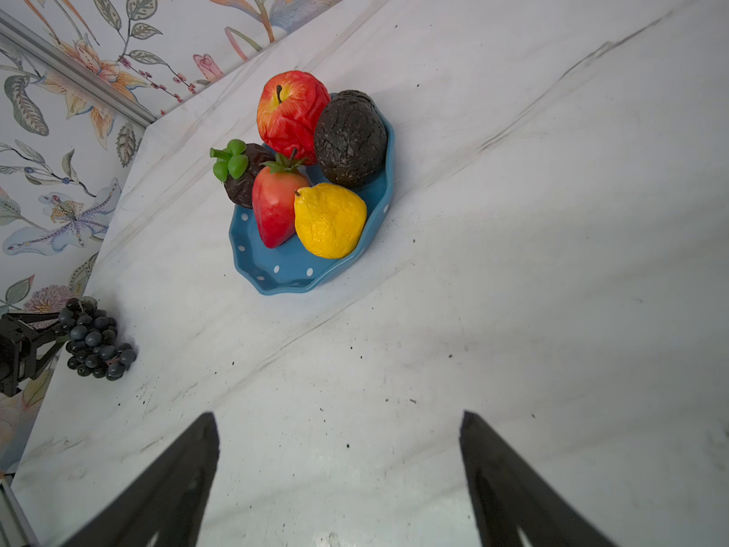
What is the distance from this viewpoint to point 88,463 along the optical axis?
0.381 m

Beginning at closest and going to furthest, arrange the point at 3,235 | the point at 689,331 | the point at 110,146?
1. the point at 689,331
2. the point at 3,235
3. the point at 110,146

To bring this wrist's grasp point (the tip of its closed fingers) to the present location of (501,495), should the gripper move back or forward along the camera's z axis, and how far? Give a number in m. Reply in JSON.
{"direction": "back", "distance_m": 0.017}

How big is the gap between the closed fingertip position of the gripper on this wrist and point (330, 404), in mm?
146

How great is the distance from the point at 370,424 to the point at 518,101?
0.783 ft

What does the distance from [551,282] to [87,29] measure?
2.615 feet

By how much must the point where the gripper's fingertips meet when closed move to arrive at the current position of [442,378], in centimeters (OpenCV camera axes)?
(5.6, 1.4, 10.4)

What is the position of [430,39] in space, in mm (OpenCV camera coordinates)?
(61, -206, 289)

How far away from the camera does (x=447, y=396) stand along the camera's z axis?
19.7 centimetres

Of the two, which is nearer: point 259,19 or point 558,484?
point 558,484

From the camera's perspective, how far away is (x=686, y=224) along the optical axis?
0.166 meters

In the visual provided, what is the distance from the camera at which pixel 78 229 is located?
59.8 centimetres

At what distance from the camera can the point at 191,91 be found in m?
0.606

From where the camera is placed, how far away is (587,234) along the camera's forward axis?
18.5 cm

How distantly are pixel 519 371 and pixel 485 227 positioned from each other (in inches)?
3.42

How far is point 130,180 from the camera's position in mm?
610

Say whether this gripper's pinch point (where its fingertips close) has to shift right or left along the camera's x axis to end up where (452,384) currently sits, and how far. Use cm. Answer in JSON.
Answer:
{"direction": "right", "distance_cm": 6.1}

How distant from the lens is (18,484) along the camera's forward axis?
470mm

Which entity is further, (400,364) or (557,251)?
(400,364)

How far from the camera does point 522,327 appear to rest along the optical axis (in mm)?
188

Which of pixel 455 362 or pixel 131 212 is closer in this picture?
pixel 455 362

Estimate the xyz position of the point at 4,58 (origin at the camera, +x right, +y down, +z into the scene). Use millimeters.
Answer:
(-669, -371, 492)

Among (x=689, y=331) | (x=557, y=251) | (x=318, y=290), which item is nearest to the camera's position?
(x=689, y=331)

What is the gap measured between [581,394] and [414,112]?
0.228 meters

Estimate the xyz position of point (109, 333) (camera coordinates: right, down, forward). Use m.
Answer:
(-0.374, 0.082, 0.417)

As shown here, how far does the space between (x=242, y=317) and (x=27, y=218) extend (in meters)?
0.586

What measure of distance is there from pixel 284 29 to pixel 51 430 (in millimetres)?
722
